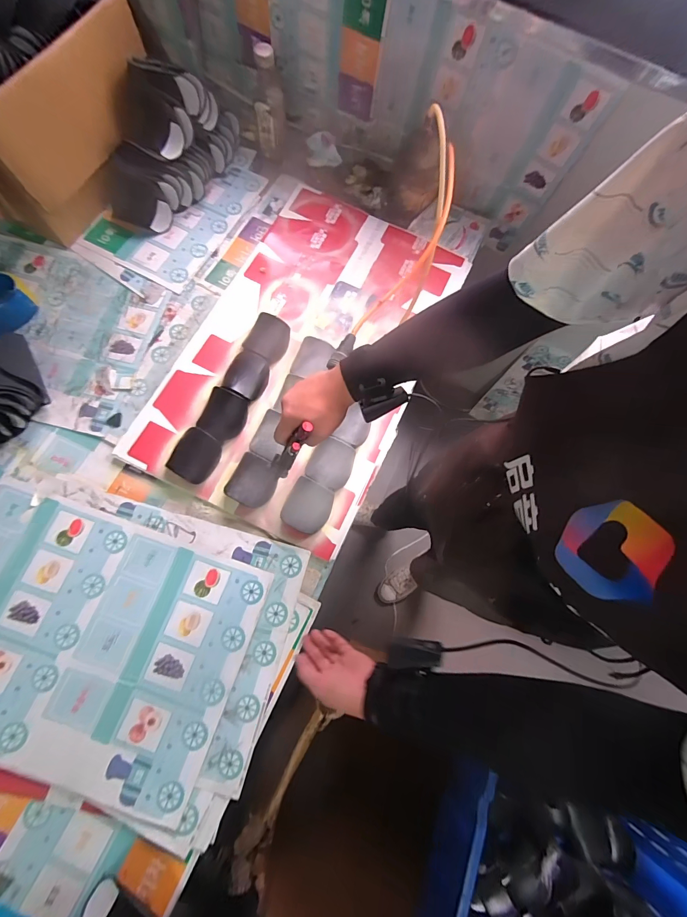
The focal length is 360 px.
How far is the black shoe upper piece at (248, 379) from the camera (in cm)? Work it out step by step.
Opposite edges: (259, 355), (239, 395)
Actual span ~ 9.3 cm
Apparent span = sqrt((259 - 239)**2 + (395 - 355)**2) = 45 px
Depth = focal length * actual span / apparent span = 360 * 9.3 / 45 = 74.4 cm
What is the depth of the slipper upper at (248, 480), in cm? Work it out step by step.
Opposite edges: (271, 460), (244, 507)
Actual span ~ 10.2 cm
Apparent span = sqrt((271 - 244)**2 + (507 - 460)**2) = 54 px
Depth = focal length * actual span / apparent span = 360 * 10.2 / 54 = 68.0 cm
